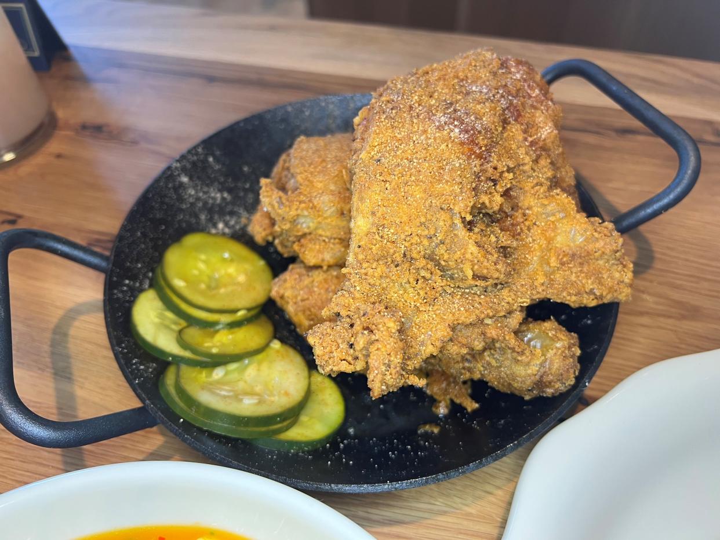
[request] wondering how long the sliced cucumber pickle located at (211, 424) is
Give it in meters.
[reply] 0.049
